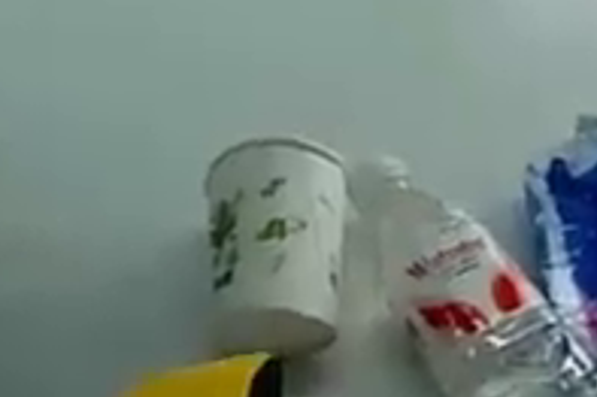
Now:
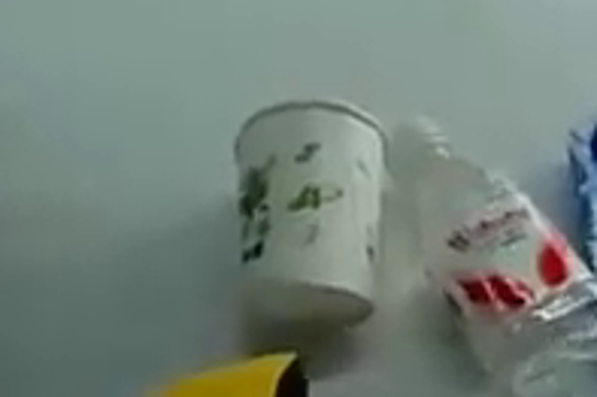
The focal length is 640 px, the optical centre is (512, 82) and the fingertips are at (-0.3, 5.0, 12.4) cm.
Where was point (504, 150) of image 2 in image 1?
[464, 185]
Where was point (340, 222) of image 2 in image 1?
[305, 251]
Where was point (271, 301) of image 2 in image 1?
[240, 327]
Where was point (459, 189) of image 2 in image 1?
[417, 220]
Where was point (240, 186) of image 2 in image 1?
[210, 219]
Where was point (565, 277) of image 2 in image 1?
[519, 303]
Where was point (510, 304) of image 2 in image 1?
[466, 329]
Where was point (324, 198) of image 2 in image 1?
[289, 230]
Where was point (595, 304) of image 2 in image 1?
[547, 328]
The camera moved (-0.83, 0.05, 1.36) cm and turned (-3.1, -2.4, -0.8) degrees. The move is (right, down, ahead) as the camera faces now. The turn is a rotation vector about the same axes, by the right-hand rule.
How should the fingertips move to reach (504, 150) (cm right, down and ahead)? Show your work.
Match in image 1: (464, 185)
Lens distortion: small
With the camera's turn undone = (464, 185) rotated by (3.1, 2.4, 0.8) degrees = (490, 149)
Shift in x = 490 - 504 = -14 px
Pixels from centre = 490 - 512 = -22 px
Depth = (focal length * move right - pixels from centre * move ahead) / shift = (640 * (-0.83) - (-22) * 1.36) / (-14) = (-531.2 - (-29.92)) / (-14) = -501.28 / (-14) = 35.8 cm
Right of the camera = (x - centre x) * depth / focal length = (504 - 512) * 35.8 / 640 = -0.4 cm
Down from the camera = (y - centre y) * depth / focal length = (150 - 82) * 35.8 / 640 = 3.8 cm
Offset = (right, down, depth) - fingertips = (-0.4, 3.8, 35.8) - (-0.3, 5.0, 12.4) = (-0.1, -1.2, 23.4) cm
Between the fingers? no
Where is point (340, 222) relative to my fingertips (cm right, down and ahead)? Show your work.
Match in image 1: (305, 251)
Lens distortion: too large to triangulate
Estimated depth ≈ 23.5 cm
Right of the camera ≈ -6.6 cm
Down from the camera ≈ 5.4 cm
Offset = (right, down, depth) - fingertips = (-6.6, 5.4, 23.5) - (-0.3, 5.0, 12.4) = (-6.3, 0.4, 11.1) cm
Between the fingers? no
